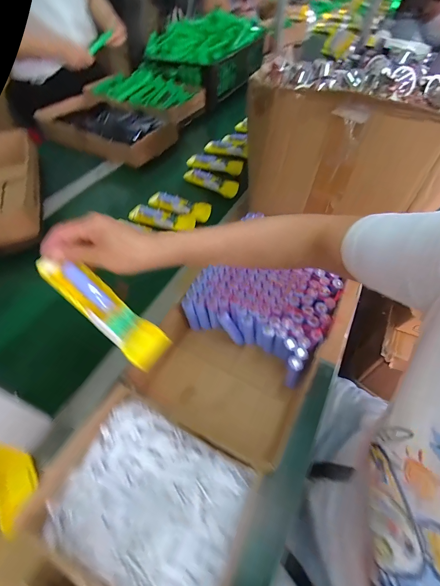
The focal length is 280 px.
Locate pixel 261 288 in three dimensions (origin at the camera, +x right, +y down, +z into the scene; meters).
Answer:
(0.071, -0.008, 0.472)

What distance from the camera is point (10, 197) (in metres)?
0.692

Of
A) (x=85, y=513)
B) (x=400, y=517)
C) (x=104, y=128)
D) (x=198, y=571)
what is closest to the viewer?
(x=400, y=517)

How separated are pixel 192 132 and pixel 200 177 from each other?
332mm

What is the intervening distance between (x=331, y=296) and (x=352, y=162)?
23.7 cm

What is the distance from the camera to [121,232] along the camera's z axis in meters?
0.325

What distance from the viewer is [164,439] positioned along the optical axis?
364 mm

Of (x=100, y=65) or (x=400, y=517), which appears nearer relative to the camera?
(x=400, y=517)

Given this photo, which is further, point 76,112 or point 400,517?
point 76,112

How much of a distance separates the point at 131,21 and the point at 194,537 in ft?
6.997

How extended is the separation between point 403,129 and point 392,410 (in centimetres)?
38.6

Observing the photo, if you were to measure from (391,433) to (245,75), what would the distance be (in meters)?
1.297

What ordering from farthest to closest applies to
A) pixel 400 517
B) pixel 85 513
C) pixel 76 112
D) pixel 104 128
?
pixel 76 112, pixel 104 128, pixel 85 513, pixel 400 517

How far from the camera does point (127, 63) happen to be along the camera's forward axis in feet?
3.613

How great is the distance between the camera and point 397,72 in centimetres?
46.1

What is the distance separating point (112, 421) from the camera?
365 millimetres

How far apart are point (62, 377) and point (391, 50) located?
1676 millimetres

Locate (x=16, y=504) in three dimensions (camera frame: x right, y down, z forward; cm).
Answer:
(-23.6, 24.5, 32.4)

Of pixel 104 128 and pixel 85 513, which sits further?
pixel 104 128

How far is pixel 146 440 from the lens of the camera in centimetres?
36.5

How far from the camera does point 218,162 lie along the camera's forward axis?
779 millimetres

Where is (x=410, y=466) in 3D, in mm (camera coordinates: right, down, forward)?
(144, 132, 213)

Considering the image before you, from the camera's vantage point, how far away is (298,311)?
1.437 feet
